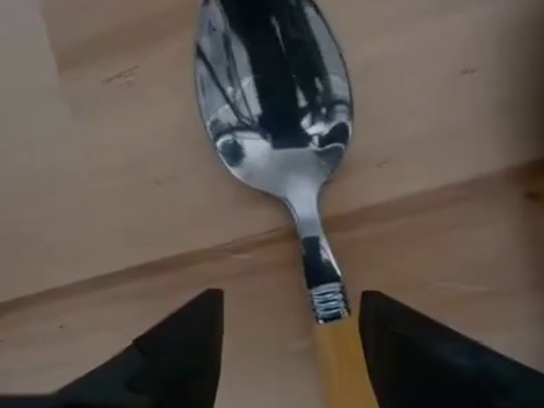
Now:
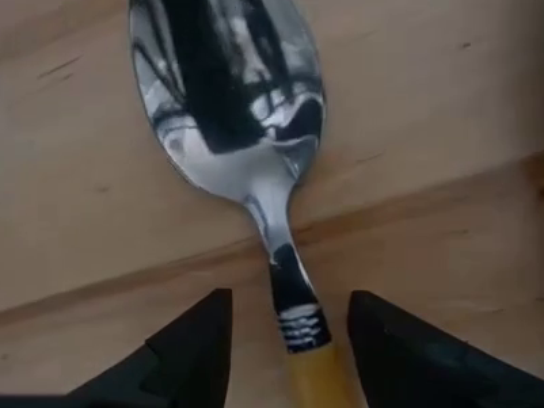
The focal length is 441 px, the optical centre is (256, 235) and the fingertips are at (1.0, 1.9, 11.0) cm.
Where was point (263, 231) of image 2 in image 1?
[297, 220]
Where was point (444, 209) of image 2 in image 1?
[448, 207]
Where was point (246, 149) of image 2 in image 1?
[285, 151]
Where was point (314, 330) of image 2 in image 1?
[338, 303]
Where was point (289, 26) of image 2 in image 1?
[334, 61]
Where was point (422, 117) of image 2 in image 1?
[430, 130]
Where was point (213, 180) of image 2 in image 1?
[255, 177]
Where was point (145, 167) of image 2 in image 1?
[197, 163]
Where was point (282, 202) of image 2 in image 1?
[314, 196]
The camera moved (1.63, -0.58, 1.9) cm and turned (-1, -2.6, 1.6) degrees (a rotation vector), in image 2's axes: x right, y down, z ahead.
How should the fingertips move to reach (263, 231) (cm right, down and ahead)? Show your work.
Match in image 1: (297, 220)
Lens distortion: small
Corrected for the turn = (297, 220) rotated by (1, 2.6, -1.6) degrees = (317, 211)
Disparity in x = 317 - 263 = 54 px
Pixels from centre = 317 - 256 = 61 px
Depth = (focal length * move right - pixels from centre * move ahead) / disparity = (441 * 1.63 - 61 * 1.9) / 54 = (718.83 - 115.9) / 54 = 602.93 / 54 = 11.2 cm
Right of the camera = (x - centre x) * depth / focal length = (263 - 256) * 11.2 / 441 = 0.2 cm
Down from the camera = (y - centre y) * depth / focal length = (231 - 235) * 11.2 / 441 = -0.1 cm
Offset = (right, down, depth) - fingertips = (0.2, -0.1, 11.2) - (1.0, 1.9, 11.0) = (-0.8, -2.0, 0.2) cm
Would closing now pinch that exact spot? no
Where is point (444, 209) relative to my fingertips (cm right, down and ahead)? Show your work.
Match in image 1: (448, 207)
Lens distortion: small
Corrected for the turn = (448, 207) rotated by (1, 2.6, -1.6) degrees = (472, 193)
Disparity in x = 472 - 444 = 28 px
Pixels from centre = 472 - 256 = 216 px
Depth = (focal length * move right - pixels from centre * move ahead) / disparity = (441 * 1.63 - 216 * 1.9) / 28 = (718.83 - 410.4) / 28 = 308.43 / 28 = 11.0 cm
Right of the camera = (x - centre x) * depth / focal length = (444 - 256) * 11.0 / 441 = 4.7 cm
Down from the camera = (y - centre y) * depth / focal length = (209 - 235) * 11.0 / 441 = -0.6 cm
Offset = (right, down, depth) - fingertips = (4.7, -0.6, 11.0) - (1.0, 1.9, 11.0) = (3.7, -2.5, 0.0) cm
Would closing now pinch that exact spot? no
